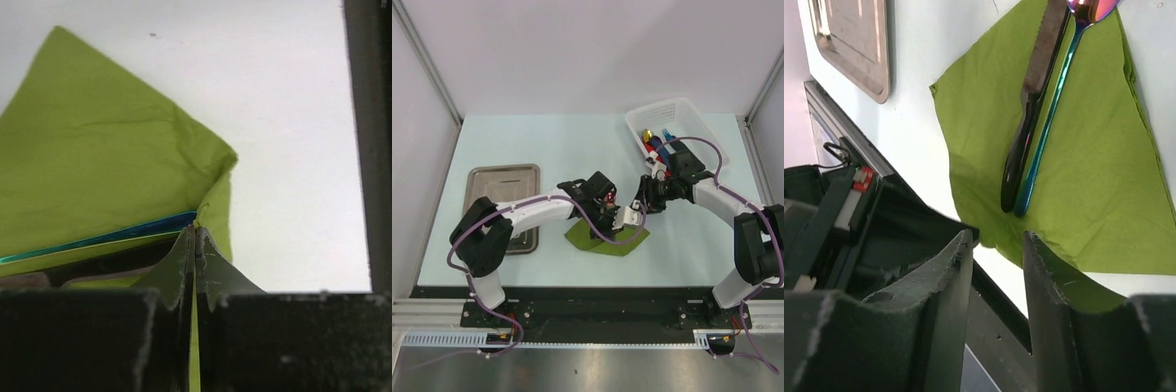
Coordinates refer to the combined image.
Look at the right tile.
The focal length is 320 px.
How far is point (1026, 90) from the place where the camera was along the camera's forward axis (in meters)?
0.230

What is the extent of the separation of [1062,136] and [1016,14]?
8.9cm

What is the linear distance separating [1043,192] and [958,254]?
0.499 feet

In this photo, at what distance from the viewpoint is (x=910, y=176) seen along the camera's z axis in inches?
17.43

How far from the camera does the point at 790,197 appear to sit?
1.559 ft

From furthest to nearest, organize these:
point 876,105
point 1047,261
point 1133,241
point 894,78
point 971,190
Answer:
point 876,105 > point 894,78 > point 971,190 > point 1133,241 > point 1047,261

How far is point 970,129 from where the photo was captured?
297 mm

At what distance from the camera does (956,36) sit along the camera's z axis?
0.277m

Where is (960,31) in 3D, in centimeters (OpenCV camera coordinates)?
(-1.6, -14.0, 27.1)

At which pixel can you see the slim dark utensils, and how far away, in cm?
(1034, 105), 22.9 cm

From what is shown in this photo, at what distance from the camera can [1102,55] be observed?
179 mm

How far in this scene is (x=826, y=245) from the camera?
0.547ft

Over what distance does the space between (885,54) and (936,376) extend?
372 millimetres

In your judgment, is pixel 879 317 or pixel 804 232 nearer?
pixel 879 317

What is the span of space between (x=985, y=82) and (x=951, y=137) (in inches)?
3.13

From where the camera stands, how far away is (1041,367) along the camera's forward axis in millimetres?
84

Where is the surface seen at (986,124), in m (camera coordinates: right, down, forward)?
(0.006, -0.063, 0.278)

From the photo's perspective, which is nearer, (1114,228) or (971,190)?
(1114,228)
